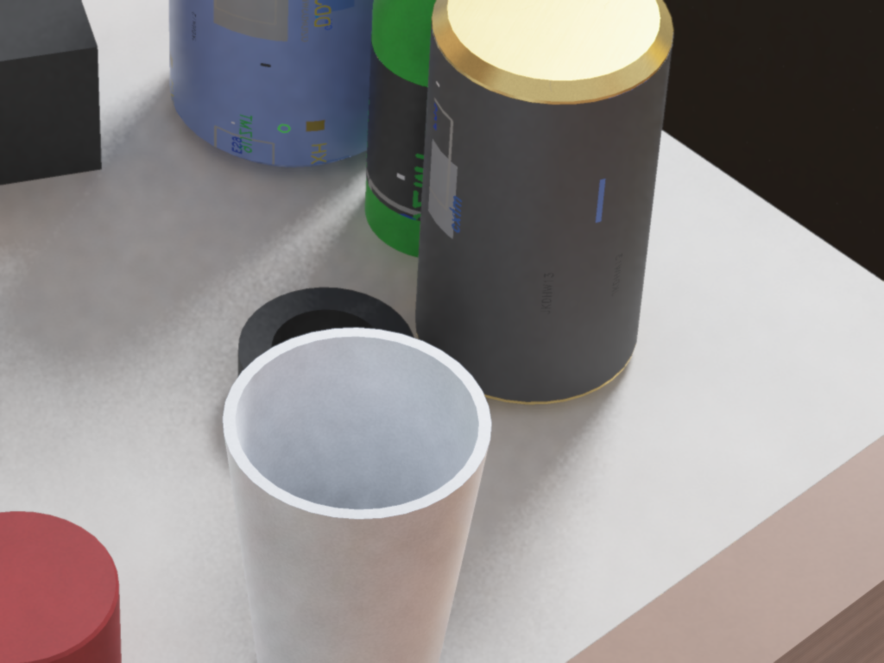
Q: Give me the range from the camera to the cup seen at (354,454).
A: approx. 89.4 centimeters
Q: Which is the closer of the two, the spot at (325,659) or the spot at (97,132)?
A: the spot at (325,659)
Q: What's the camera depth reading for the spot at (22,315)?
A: approx. 101.0 centimeters
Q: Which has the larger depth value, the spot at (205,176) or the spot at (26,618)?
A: the spot at (205,176)
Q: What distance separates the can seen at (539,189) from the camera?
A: approx. 93.0 centimeters
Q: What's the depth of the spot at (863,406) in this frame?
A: approx. 99.9 centimeters
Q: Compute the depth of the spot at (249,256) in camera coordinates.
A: approx. 103.3 centimeters
